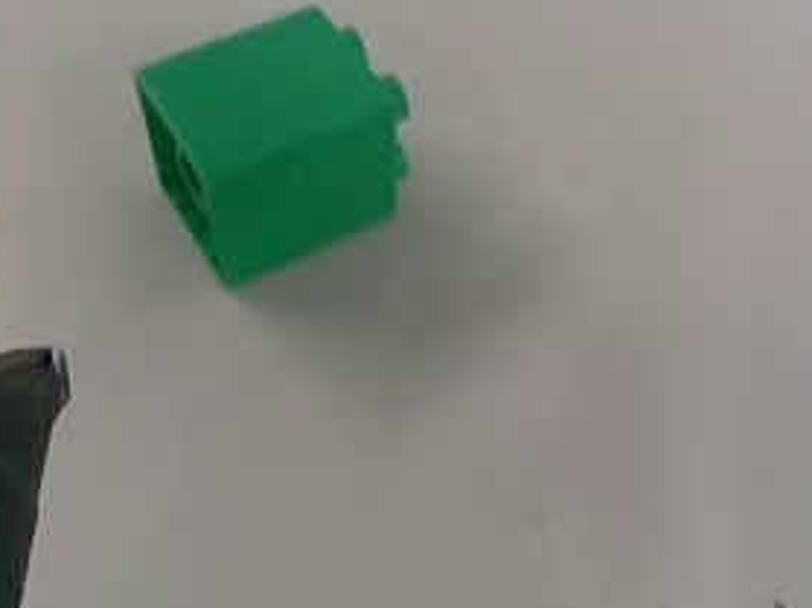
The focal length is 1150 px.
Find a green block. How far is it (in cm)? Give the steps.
Location: (272, 120)
Edge pixels: (236, 36), (329, 243)
Apparent size = sqrt((329 - 236)**2 + (243 - 36)**2) = 227 px
Actual size ~ 4.1 cm
Depth = focal length * actual size / apparent size = 1150 * 4.1 / 227 = 20.8 cm
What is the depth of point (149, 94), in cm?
20.0
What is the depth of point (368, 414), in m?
0.196
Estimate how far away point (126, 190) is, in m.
0.223
